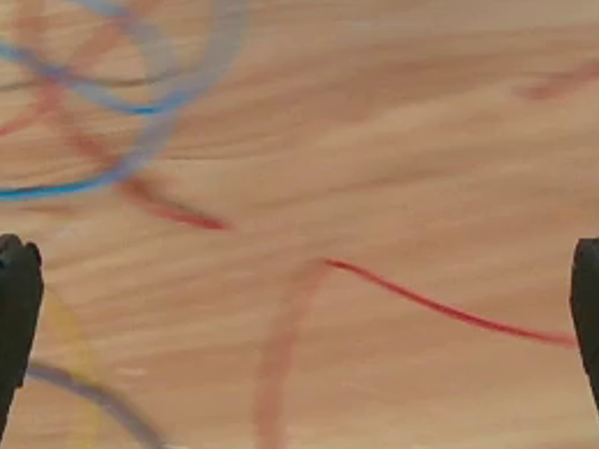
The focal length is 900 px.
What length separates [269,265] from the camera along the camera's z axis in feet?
0.93

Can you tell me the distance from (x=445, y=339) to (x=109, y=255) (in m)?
0.11

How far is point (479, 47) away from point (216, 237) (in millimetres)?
103

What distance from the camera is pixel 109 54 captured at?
0.29m

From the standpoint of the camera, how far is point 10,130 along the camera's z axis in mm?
291

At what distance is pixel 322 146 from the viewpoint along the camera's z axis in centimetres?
28.5

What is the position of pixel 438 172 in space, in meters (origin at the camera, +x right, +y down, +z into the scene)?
(0.044, -0.017, 0.282)

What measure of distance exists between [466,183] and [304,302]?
0.06m

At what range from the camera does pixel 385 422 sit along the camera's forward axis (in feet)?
0.92

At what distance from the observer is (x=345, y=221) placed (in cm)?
28.3

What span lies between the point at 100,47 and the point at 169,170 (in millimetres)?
47

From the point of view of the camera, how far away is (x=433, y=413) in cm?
27.8

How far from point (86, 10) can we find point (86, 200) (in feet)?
0.21

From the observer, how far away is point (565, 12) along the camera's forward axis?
283 millimetres

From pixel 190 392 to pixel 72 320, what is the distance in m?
0.04

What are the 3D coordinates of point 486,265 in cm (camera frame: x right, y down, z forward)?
(5.8, 1.2, 28.0)

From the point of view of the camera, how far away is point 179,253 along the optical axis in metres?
0.29

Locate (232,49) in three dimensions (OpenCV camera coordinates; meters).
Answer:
(-0.022, -0.057, 0.288)
